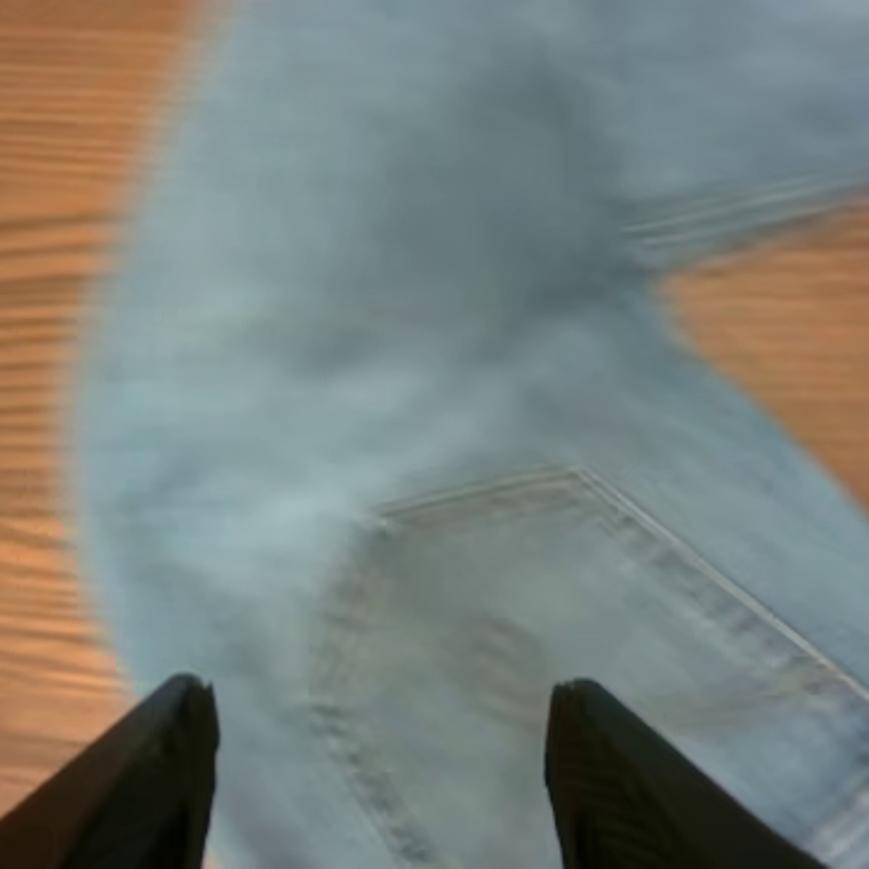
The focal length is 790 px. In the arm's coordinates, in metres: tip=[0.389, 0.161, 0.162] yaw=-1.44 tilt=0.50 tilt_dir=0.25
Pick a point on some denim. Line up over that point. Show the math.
Denim: at (442, 503)
Going straight down, the gripper lands at: (413, 571)
Error right in the picture ≈ 0.009 m
Error up in the picture ≈ 0.023 m
Picture right, in the arm's axes = (cos(yaw), sin(yaw)) = (cos(-1.44), sin(-1.44)) = (0.130, -0.991)
Picture up, in the arm's axes = (-sin(yaw), cos(yaw)) = (0.991, 0.130)
Move = error right × picture right + error up × picture up = 0.009 × (0.130, -0.991) + 0.023 × (0.991, 0.130) = (0.024, -0.006) m
Target = tip + move = (0.389, 0.161) + (0.024, -0.006) = (0.413, 0.155) m
Distance to move = √(0.024² + (-0.006)²) = 0.025 m
Already lined up (within 0.02 m)? 0.025 ≥ 0.02, so no
